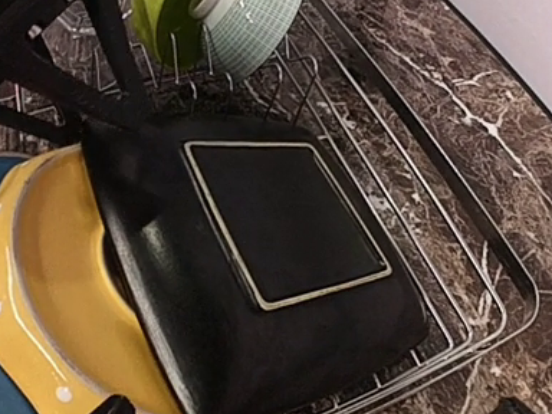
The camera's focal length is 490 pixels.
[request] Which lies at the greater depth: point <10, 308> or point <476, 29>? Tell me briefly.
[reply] Point <476, 29>, it's more distant.
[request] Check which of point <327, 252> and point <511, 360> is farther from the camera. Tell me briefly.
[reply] That's point <511, 360>.
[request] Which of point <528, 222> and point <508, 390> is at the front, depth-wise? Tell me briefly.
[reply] Point <508, 390> is closer to the camera.
